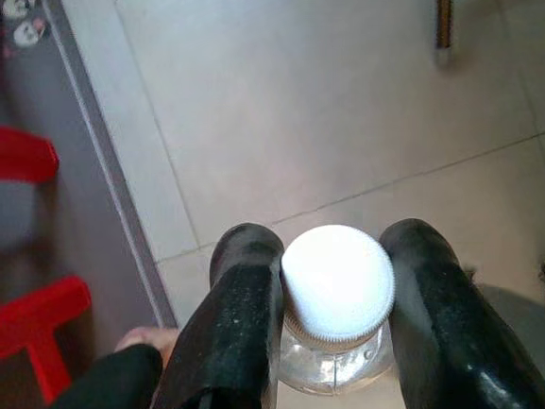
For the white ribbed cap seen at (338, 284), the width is 2.2 cm.
